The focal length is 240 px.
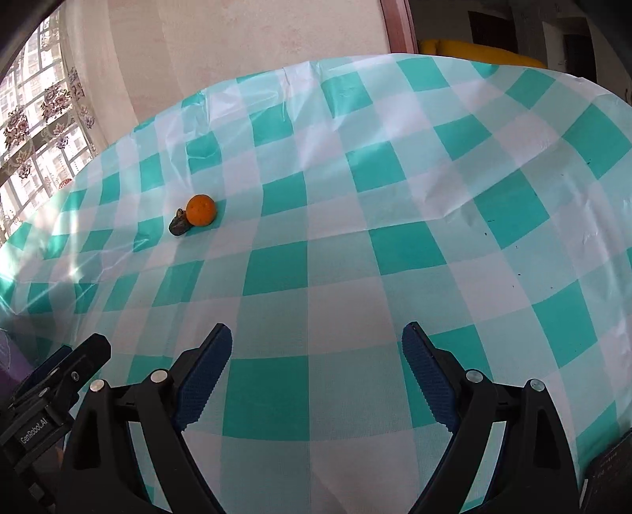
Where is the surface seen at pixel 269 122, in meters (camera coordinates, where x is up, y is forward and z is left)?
(0.190, 0.290, 0.066)

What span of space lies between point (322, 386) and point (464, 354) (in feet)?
0.30

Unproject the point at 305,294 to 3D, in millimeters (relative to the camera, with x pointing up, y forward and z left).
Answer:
(-24, 184, 10)

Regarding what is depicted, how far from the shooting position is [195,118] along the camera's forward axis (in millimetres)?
281

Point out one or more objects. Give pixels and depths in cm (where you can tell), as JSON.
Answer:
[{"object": "dark fruit", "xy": [180, 226], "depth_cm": 28.3}, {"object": "yellow seat", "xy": [478, 49]}]

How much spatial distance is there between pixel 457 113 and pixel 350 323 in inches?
10.57

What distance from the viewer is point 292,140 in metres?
0.29

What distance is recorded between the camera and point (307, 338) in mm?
158

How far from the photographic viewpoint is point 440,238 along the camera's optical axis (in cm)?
19.5

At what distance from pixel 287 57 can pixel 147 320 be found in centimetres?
72.9

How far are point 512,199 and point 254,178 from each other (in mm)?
296

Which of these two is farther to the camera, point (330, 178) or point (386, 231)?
point (330, 178)

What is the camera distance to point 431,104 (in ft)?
0.75

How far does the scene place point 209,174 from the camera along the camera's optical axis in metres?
0.32

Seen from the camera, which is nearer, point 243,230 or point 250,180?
point 243,230

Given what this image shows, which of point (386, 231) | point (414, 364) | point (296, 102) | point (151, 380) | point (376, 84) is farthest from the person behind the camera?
point (296, 102)

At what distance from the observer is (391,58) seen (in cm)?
22.8

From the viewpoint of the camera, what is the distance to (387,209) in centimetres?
23.3
